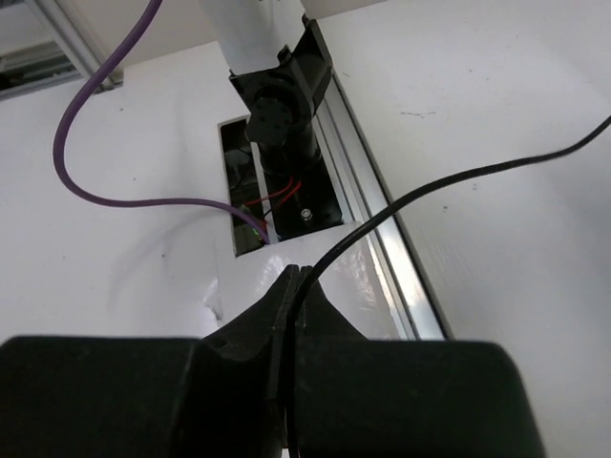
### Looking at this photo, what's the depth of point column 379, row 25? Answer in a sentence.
The distance from the camera to point column 379, row 25 comes out to 22 inches.

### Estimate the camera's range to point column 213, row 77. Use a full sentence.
The z-distance from the camera to point column 213, row 77 is 21 inches.

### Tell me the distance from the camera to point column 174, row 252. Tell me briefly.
Point column 174, row 252 sits 16 inches from the camera.

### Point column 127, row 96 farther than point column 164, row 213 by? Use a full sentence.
How much farther point column 127, row 96 is than point column 164, row 213 from the camera: 5 inches.

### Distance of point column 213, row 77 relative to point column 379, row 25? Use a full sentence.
The distance separating point column 379, row 25 and point column 213, row 77 is roughly 10 inches.

